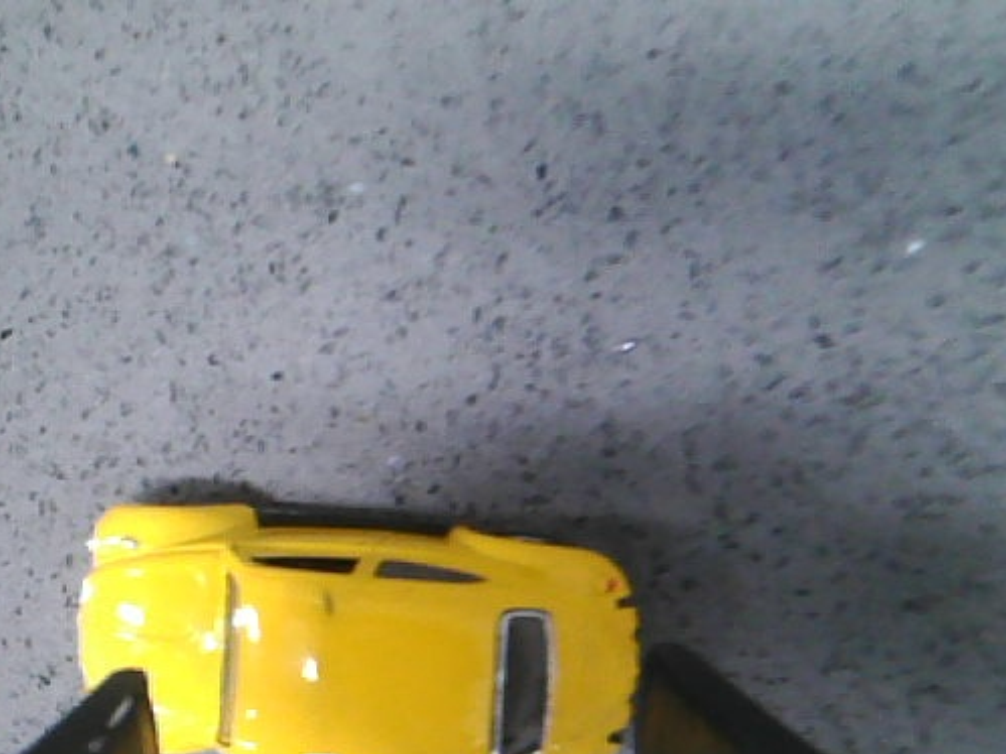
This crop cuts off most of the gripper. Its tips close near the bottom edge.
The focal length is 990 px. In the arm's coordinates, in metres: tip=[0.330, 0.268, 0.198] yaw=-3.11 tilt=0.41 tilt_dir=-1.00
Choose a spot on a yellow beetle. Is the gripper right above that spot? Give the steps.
Yellow beetle: pixel (335, 650)
Where the gripper would land: (477, 649)
Offset right in the image ≈ -0.023 m
Offset up in the image ≈ 0.001 m
Image right, in the arm's axes = (cos(yaw), sin(yaw)) = (cos(-3.11), sin(-3.11)) = (-1.000, -0.032)
Image up, in the arm's axes = (-sin(yaw), cos(yaw)) = (0.032, -1.000)
Move = offset right × image right + offset up × image up = -0.023 × (-1.000, -0.032) + 0.001 × (0.032, -1.000) = (0.023, 0.000) m
Goal = tip + move = (0.330, 0.268) + (0.023, 0.000) = (0.353, 0.268) m
Length of the move = √(0.023² + 0.000²) = 0.023 m
Lined up (within 0.02 m)? 0.023 ≥ 0.02, so no
